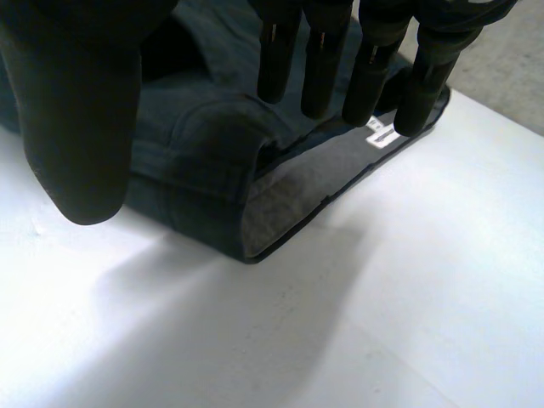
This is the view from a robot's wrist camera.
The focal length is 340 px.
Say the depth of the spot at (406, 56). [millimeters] The camera is 581 millimeters from the spot at (406, 56).
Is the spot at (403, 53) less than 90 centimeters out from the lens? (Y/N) Y
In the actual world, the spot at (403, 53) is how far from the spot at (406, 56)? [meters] 0.009 meters
